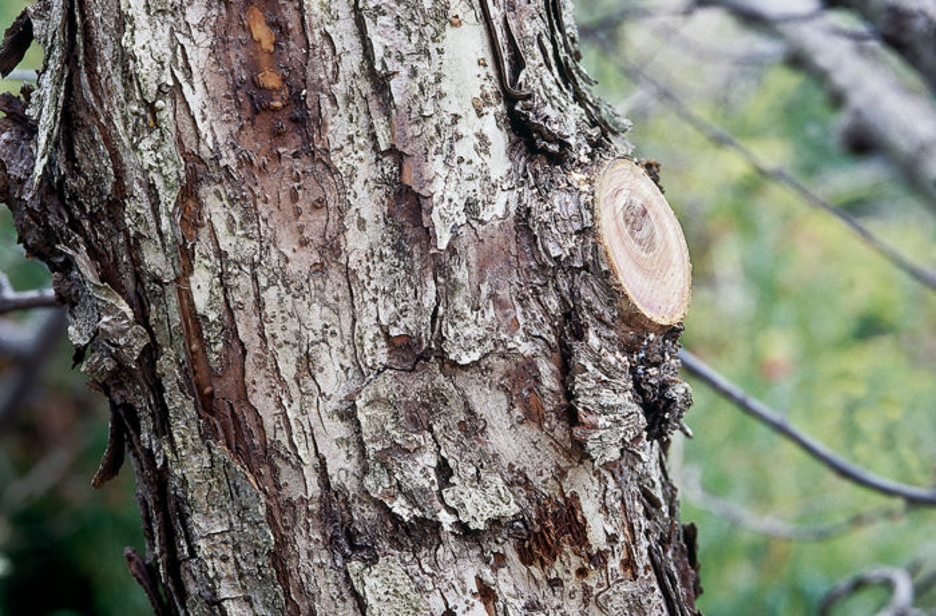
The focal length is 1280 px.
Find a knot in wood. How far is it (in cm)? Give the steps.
Location: (643, 242)
Opposite edges: (614, 161), (671, 324)
Apparent size = √((671 - 614)² + (324 - 161)²) = 173 px
Real size ≈ 6.3 cm
Depth = focal length · real size / apparent size = 1280 · 6.3 / 173 = 46.6 cm
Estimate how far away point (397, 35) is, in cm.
44.4
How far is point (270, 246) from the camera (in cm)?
44.2
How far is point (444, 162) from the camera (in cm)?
44.7
